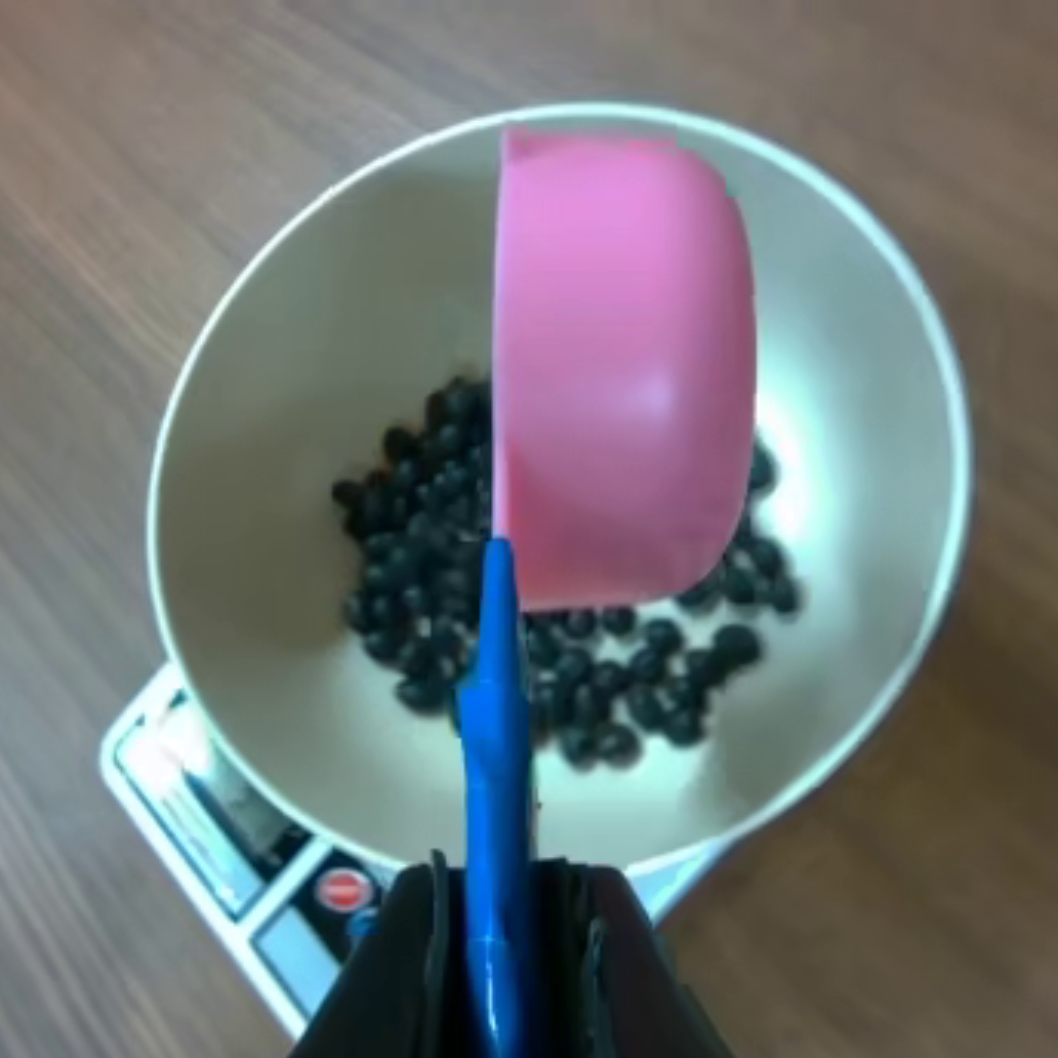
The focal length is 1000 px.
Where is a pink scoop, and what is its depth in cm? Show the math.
Position in the image: (622, 235)
Edges: (624, 136), (624, 604)
Span in pixels = 604 − 136 = 468 px
Real span ≈ 6.5 cm
Depth = focal length × real span ÷ span in pixels = 1000 × 6.5 ÷ 468 = 13.9 cm
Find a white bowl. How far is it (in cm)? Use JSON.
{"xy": [349, 324], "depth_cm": 25.4}
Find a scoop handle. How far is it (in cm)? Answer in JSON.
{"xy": [490, 708], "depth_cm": 8.8}
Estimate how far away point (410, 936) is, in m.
0.076
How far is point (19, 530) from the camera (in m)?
0.354
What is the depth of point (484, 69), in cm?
36.2
